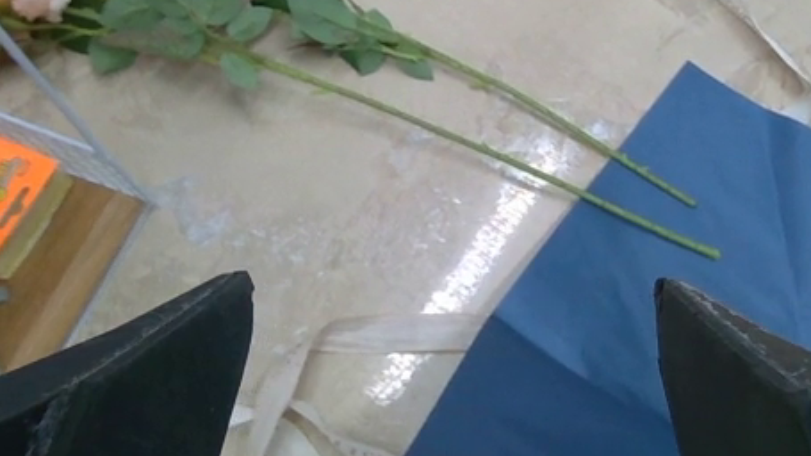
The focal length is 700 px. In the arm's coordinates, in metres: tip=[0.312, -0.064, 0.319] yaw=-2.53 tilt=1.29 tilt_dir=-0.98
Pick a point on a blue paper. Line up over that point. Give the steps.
Blue paper: pixel (526, 444)
Going straight down, the gripper lands at: (443, 409)
Offset right in the picture ≈ 0.038 m
Offset up in the picture ≈ -0.015 m
Picture right, in the arm's axes = (cos(yaw), sin(yaw)) = (cos(-2.53), sin(-2.53)) = (-0.819, -0.574)
Picture up, in the arm's axes = (-sin(yaw), cos(yaw)) = (0.574, -0.819)
Move = offset right × picture right + offset up × picture up = 0.038 × (-0.819, -0.574) + (-0.015) × (0.574, -0.819) = (-0.040, -0.010) m
Goal = tip + move = (0.312, -0.064) + (-0.040, -0.010) = (0.272, -0.074) m
Distance to move = √((-0.040)² + (-0.010)²) = 0.041 m
Lined up already (within 0.02 m)? 0.041 ≥ 0.02, so no
